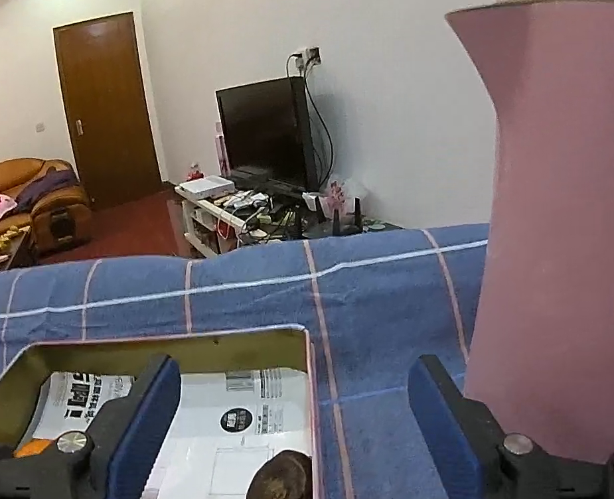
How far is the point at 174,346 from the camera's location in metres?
0.23

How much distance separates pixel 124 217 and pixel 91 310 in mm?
3723

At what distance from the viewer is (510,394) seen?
154 millimetres

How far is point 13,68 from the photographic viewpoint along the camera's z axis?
9.950 feet

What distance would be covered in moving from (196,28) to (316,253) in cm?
274.6

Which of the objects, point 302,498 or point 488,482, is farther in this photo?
point 302,498

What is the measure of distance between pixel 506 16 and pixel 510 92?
0.088 feet

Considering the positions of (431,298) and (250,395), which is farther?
(431,298)

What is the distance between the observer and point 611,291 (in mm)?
101

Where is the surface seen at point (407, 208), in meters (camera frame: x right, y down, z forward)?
(0.339, -0.137, 1.339)

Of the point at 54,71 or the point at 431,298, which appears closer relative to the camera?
the point at 431,298

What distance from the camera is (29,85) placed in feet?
10.45

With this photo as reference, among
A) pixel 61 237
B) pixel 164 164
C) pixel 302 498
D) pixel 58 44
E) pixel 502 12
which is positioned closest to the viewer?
pixel 502 12

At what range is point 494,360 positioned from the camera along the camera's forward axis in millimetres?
168

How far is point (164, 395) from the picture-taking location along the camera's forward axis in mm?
96

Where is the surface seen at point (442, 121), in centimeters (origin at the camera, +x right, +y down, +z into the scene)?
(39.4, -37.0, 109.9)

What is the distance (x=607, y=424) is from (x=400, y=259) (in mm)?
180

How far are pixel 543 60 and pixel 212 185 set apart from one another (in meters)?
2.11

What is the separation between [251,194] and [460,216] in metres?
1.01

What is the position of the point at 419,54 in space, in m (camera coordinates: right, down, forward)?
(0.335, -0.577, 1.078)

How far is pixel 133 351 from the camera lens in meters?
0.23

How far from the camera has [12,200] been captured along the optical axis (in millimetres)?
2766

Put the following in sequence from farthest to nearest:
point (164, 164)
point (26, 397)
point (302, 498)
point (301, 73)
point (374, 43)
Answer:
point (164, 164), point (301, 73), point (374, 43), point (26, 397), point (302, 498)
